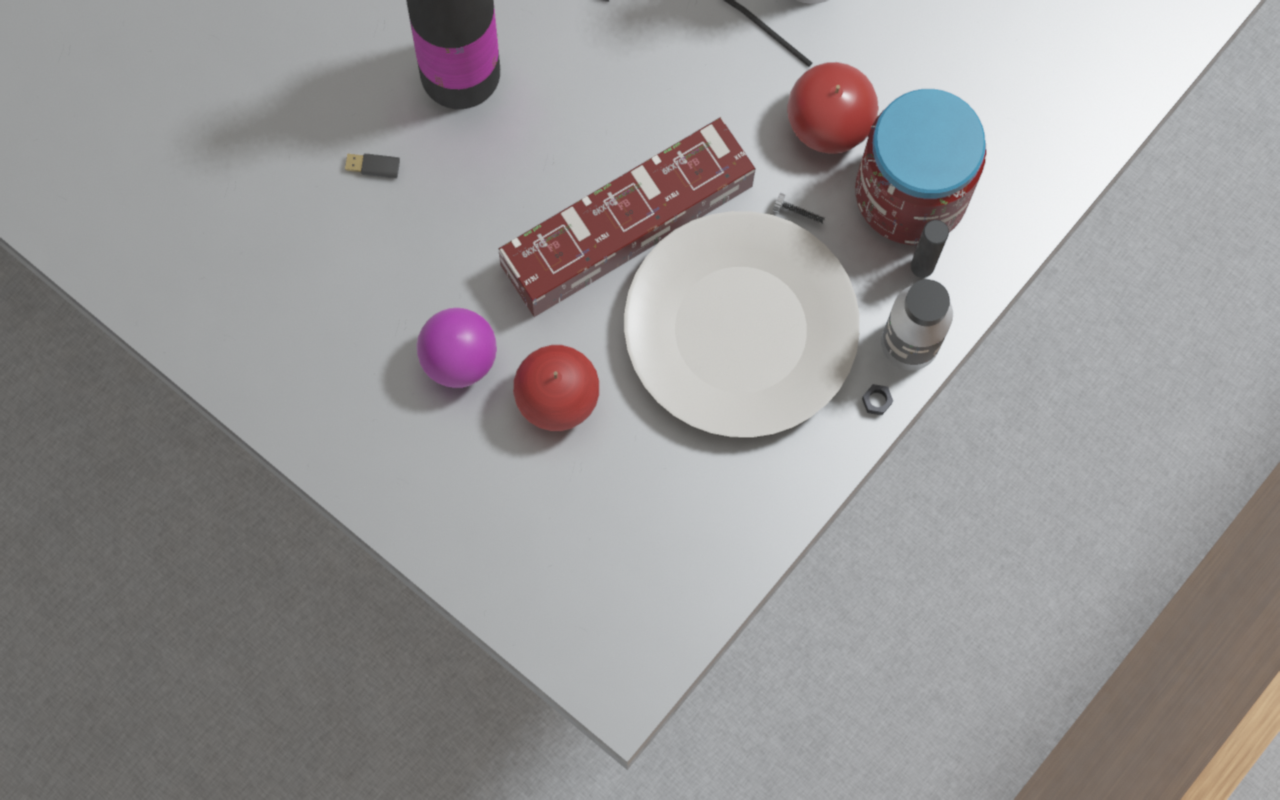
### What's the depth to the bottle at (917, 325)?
1.73 metres.

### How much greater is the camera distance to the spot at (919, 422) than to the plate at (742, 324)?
0.92 metres.

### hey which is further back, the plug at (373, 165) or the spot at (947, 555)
The spot at (947, 555).

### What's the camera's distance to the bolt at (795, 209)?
1.83 metres.

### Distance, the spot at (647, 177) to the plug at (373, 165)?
0.20 metres.

